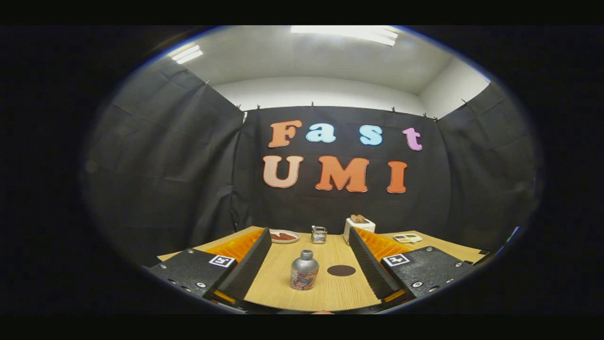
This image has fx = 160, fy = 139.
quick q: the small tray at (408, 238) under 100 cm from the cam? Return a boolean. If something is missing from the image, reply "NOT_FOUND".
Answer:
True
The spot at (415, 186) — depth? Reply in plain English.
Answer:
91.4 cm from the camera.
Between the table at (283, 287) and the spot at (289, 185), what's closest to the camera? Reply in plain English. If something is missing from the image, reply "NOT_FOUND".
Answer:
The table at (283, 287) is in front.
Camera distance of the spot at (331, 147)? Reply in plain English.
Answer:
The spot at (331, 147) sits about 105.1 cm away.
